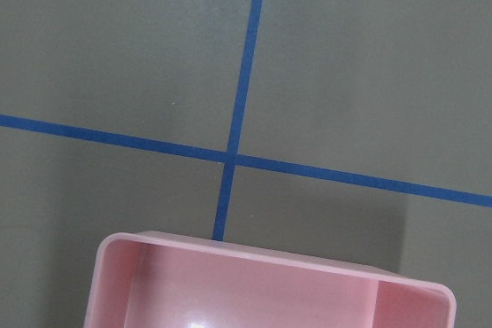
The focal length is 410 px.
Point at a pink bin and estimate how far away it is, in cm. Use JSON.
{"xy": [184, 308], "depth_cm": 36.4}
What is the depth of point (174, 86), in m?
0.376
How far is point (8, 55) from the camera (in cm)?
36.8
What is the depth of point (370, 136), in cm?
38.4
